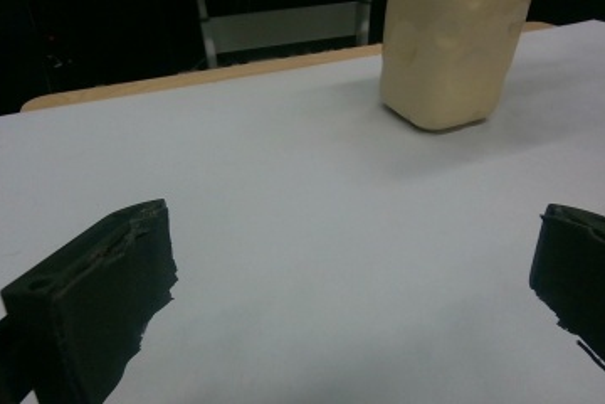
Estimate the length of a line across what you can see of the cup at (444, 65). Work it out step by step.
True span ≈ 9.8 cm
Endpoints: (382, 65), (510, 65)
Apparent span = 510 - 382 = 128 px
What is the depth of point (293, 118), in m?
0.324
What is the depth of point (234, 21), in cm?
154.4
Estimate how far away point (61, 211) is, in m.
0.231
